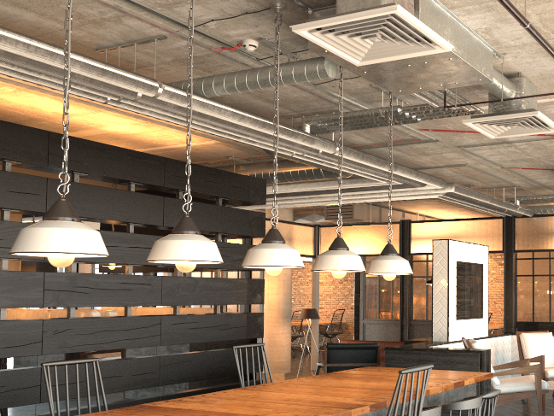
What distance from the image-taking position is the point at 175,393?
735 centimetres

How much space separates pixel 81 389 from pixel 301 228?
7.26 metres

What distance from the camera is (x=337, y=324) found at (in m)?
18.2

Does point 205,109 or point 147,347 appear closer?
point 205,109

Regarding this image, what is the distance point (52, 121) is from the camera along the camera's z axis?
7.77 m

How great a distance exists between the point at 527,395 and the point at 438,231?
197 inches

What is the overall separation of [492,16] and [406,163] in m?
4.88

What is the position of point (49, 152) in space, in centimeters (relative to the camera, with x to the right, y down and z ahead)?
(-180, -44, 649)

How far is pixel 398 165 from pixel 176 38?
3.13 meters

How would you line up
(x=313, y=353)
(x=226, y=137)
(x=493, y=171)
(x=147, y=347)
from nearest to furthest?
(x=226, y=137), (x=147, y=347), (x=493, y=171), (x=313, y=353)

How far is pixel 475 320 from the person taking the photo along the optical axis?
30.3 ft

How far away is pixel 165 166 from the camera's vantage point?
7425 mm

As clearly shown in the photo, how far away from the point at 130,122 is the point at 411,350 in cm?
369

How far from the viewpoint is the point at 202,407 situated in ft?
13.1

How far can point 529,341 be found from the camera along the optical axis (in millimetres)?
9142

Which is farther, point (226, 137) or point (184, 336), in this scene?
point (184, 336)

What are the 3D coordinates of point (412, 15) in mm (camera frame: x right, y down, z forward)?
(646, -920, 3418)

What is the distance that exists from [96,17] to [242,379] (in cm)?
261

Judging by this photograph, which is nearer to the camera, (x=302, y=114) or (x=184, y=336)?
(x=302, y=114)

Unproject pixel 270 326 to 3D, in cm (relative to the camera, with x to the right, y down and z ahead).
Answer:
(-10, 214, 1302)

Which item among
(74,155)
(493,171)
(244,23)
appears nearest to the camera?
(244,23)

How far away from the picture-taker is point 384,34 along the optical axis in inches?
143

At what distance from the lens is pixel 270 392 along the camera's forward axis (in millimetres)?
4510
